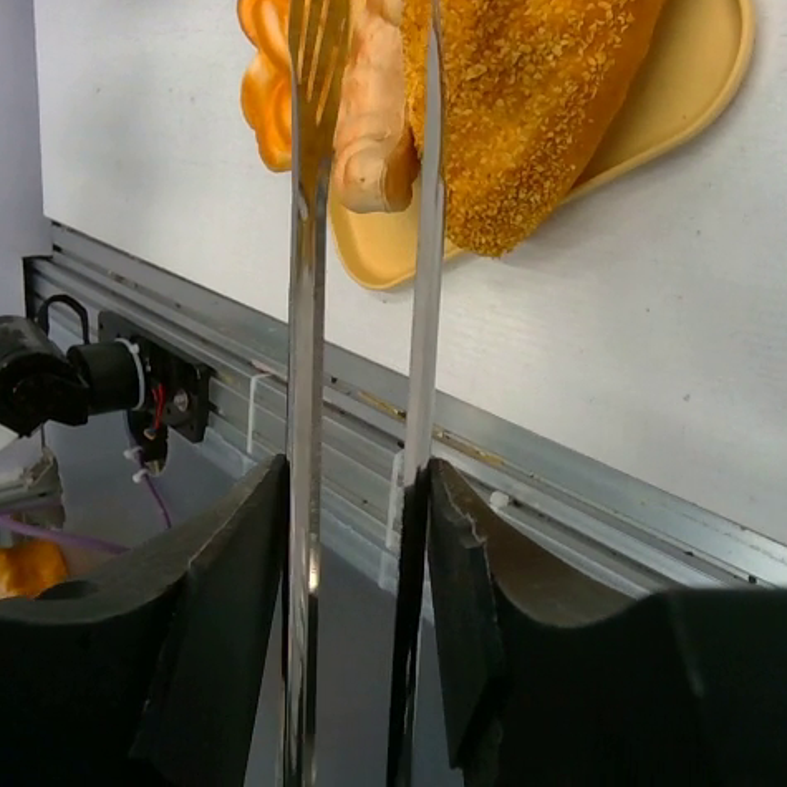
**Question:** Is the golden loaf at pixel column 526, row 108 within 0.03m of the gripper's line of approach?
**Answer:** No

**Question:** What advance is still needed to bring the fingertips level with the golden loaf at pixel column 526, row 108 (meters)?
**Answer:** ~0.133m

